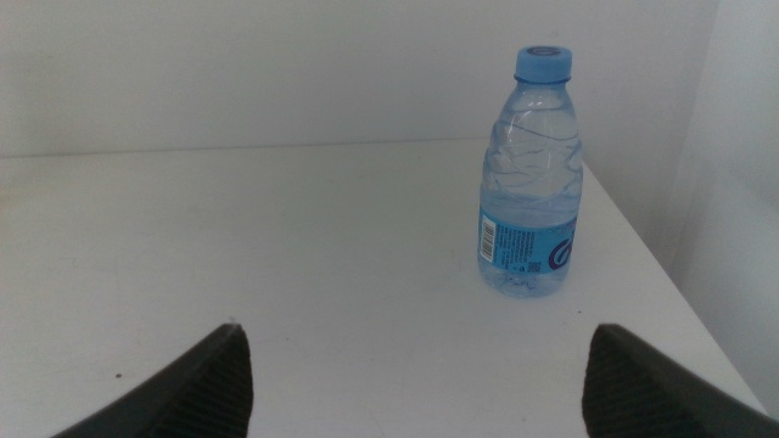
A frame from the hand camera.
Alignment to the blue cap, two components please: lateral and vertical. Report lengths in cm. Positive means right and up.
(+7.9, +5.0)

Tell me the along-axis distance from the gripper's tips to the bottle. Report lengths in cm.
23.3

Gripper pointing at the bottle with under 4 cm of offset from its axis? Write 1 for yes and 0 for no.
0

